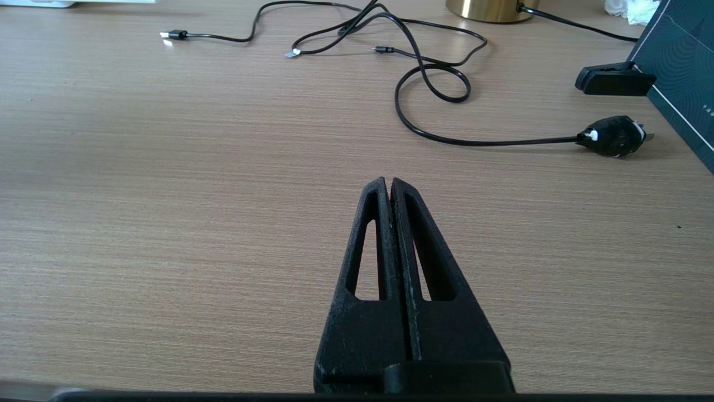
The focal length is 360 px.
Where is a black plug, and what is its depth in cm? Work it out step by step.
Position in the image: (613, 135)
Endpoints: (607, 117), (616, 157)
Span in the image = √((616 − 607)² + (157 − 117)²) = 41 px
Real span ≈ 3.2 cm
Depth = focal length × real span ÷ span in the image = 360 × 3.2 ÷ 41 = 28.1 cm
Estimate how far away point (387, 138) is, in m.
0.311
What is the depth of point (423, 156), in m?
0.296
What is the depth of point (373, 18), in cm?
47.0
